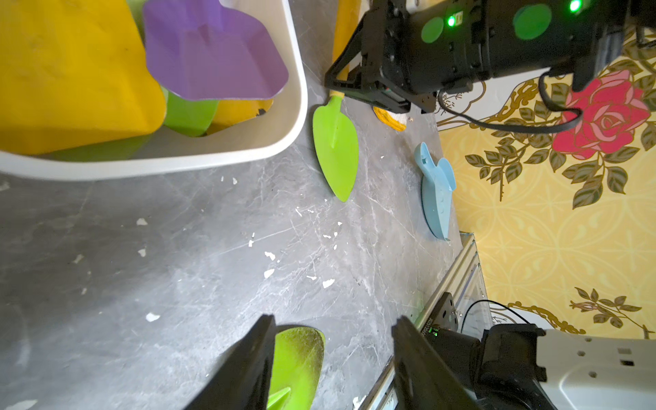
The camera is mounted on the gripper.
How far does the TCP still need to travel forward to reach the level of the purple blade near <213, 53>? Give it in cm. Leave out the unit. 10.1
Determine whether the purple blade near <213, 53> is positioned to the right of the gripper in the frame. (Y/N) N.
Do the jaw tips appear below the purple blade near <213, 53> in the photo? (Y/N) Y.
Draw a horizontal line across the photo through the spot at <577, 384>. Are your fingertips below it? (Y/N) N.
